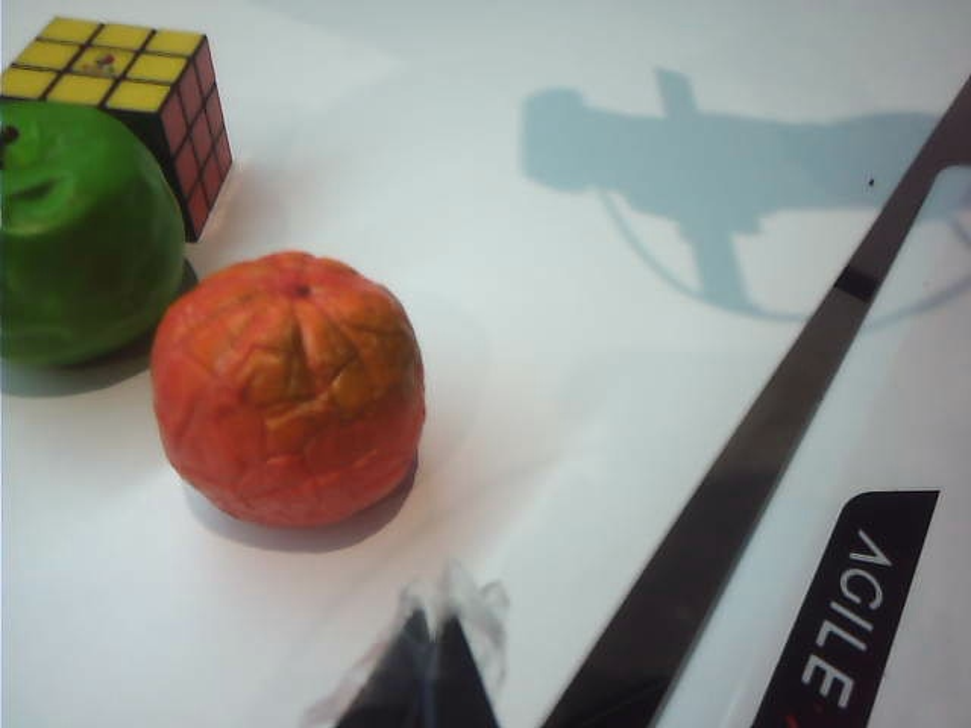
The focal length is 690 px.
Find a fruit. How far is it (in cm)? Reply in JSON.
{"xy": [289, 375], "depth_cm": 15.9}
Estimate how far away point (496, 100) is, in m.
0.37
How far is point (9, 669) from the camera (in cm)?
17.3
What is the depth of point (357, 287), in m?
0.18
